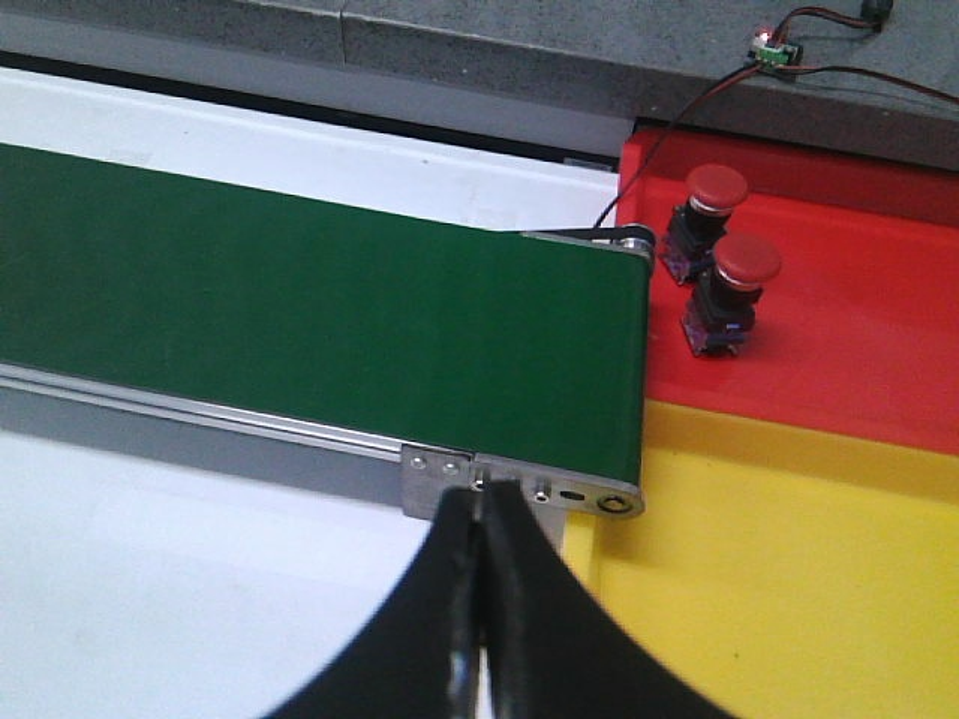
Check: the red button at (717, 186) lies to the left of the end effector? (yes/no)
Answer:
No.
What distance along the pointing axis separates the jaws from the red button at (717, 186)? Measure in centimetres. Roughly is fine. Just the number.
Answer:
37
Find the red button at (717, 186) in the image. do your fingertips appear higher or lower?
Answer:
Lower.
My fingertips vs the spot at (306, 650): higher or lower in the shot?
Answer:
Higher.
